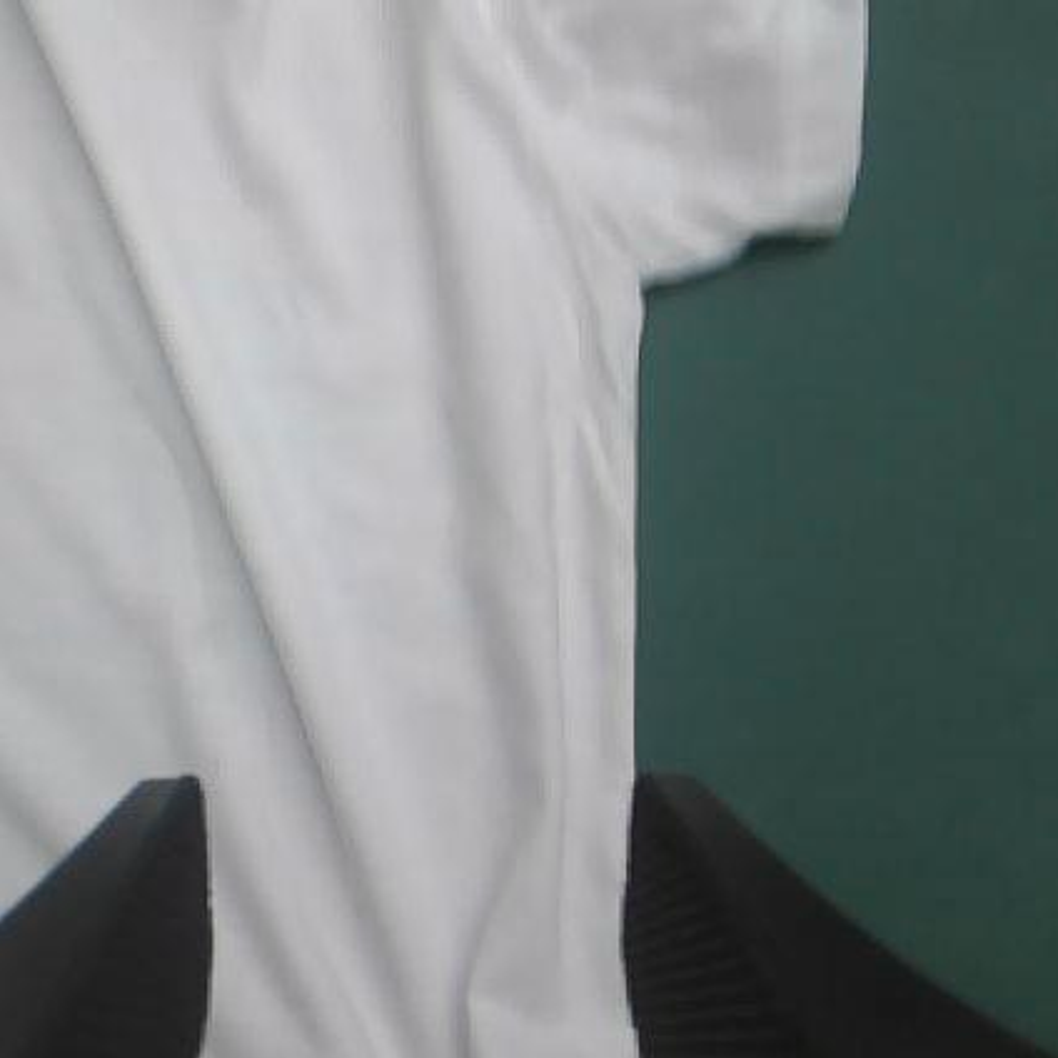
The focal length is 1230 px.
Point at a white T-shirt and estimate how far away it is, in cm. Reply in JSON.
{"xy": [116, 388], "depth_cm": 35.6}
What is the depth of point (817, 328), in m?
0.345
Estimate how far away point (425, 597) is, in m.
0.335
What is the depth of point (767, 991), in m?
0.081
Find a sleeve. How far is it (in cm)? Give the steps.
Pixel: (699, 123)
Endpoints: (540, 139), (859, 139)
Size in the image = 859 - 540 = 319 px
Real size: about 8.9 cm
Distance from the camera = focal length * real size / size in the image = 1230 * 8.9 / 319 = 34.3 cm
